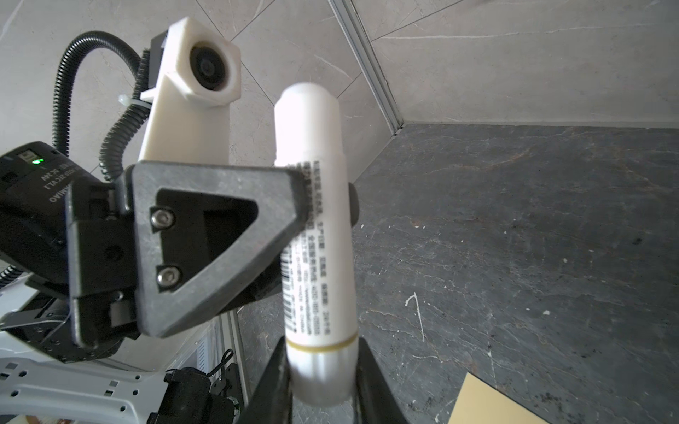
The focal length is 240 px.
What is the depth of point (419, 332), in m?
0.34
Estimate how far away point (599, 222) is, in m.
0.30
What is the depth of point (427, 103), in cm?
64.1
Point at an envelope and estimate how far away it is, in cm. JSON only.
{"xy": [492, 404], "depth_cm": 25.4}
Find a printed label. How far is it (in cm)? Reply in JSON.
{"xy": [315, 239], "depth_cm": 7.1}
